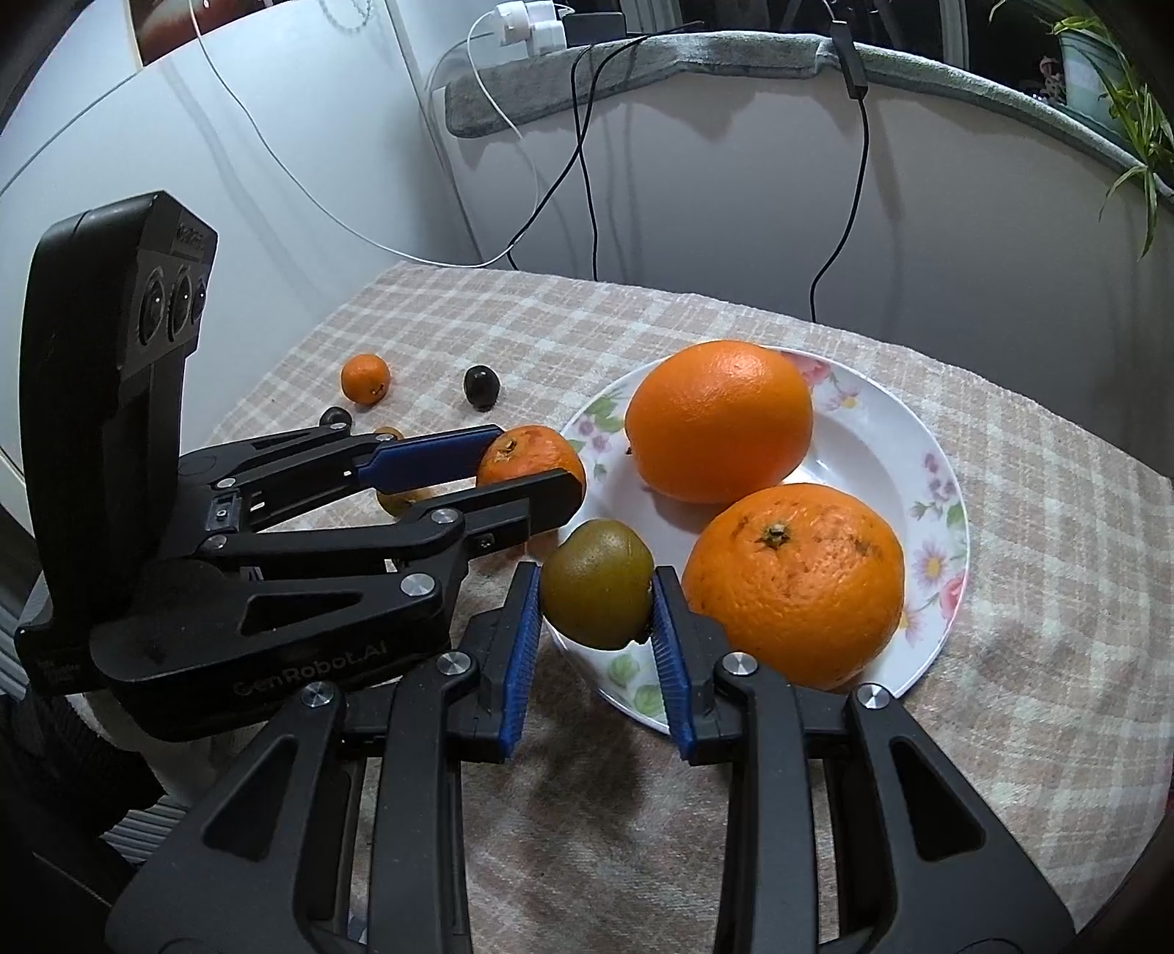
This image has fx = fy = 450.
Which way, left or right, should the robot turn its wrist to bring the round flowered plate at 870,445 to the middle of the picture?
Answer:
right
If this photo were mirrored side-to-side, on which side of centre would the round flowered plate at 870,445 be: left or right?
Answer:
left
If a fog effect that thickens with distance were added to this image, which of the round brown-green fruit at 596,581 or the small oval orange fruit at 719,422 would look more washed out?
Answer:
the small oval orange fruit
